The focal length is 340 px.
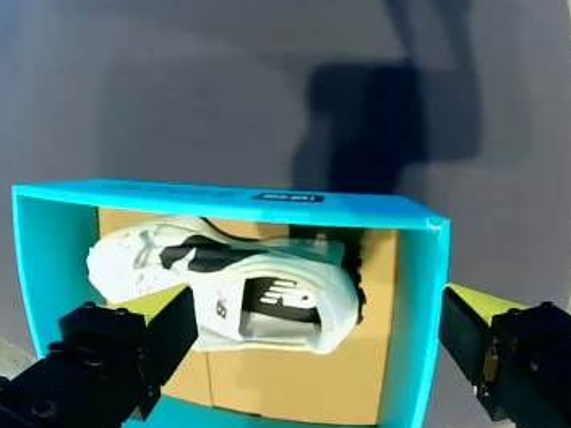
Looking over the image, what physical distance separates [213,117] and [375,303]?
26.5cm

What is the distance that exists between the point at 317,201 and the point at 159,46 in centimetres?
27.4

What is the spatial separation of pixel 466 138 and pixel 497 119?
4.4 cm

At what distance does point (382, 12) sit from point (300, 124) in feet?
0.501

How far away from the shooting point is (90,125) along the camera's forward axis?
38.4 cm

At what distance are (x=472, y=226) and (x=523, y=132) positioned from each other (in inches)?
4.73

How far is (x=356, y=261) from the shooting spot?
34.9 centimetres

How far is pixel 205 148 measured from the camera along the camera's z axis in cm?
36.0

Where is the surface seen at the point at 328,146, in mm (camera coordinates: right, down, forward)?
(43, -67, 339)

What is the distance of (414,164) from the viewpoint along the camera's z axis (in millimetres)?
328

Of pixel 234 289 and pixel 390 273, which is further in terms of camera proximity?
pixel 390 273

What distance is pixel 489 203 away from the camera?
320 millimetres

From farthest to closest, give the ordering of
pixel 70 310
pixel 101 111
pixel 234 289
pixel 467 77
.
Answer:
1. pixel 101 111
2. pixel 70 310
3. pixel 467 77
4. pixel 234 289

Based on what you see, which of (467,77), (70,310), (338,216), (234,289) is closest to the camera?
(338,216)

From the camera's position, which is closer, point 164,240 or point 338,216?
point 338,216

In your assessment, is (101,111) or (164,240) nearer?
(164,240)

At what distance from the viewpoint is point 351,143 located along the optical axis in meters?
0.335

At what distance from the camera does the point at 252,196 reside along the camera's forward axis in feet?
0.889

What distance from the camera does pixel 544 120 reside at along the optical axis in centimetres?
29.6

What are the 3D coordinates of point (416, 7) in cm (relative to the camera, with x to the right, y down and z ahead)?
(13.9, -22.1, 30.2)

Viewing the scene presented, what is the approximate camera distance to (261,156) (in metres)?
0.351

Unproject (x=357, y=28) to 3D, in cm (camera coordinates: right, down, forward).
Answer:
(7.4, -19.4, 31.7)

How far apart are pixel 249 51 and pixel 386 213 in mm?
237
